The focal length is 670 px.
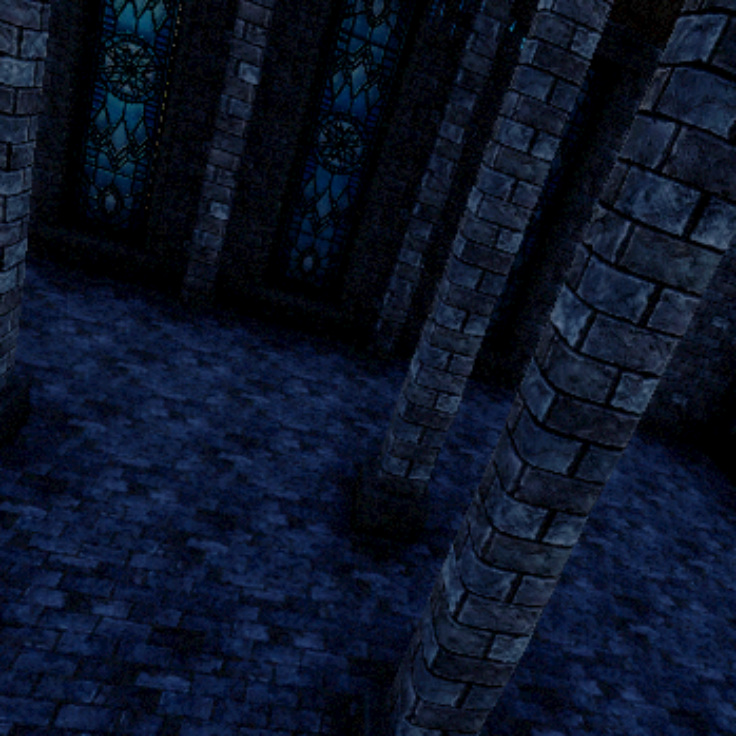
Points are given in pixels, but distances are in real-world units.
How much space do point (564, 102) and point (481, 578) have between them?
3.91m

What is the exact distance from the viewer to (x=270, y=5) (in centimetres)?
937

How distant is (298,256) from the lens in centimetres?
1122

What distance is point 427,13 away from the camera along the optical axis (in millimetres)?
9493

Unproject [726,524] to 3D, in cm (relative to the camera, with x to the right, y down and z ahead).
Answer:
(547, 238, 954)

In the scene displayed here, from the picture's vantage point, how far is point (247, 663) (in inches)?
202

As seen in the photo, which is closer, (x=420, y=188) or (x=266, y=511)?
(x=266, y=511)

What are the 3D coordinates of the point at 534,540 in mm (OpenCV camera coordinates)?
(865, 888, 3336)

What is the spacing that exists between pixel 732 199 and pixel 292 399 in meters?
7.08

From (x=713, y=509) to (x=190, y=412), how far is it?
7818 millimetres

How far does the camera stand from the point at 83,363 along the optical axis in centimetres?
852

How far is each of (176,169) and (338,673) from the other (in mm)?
7848

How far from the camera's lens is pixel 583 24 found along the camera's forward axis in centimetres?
515

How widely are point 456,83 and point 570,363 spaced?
308 inches

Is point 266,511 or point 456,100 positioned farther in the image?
point 456,100

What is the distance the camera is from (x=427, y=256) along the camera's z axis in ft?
35.9

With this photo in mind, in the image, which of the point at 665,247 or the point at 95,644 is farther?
the point at 95,644

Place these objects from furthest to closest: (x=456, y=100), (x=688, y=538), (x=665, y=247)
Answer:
1. (x=456, y=100)
2. (x=688, y=538)
3. (x=665, y=247)

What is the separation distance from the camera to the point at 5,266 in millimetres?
5947

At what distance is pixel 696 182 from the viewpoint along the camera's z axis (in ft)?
8.66

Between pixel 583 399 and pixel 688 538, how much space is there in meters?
7.09

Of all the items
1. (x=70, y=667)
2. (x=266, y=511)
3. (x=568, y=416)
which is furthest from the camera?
(x=266, y=511)

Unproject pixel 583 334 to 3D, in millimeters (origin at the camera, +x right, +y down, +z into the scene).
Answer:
(975, -149, 2930)
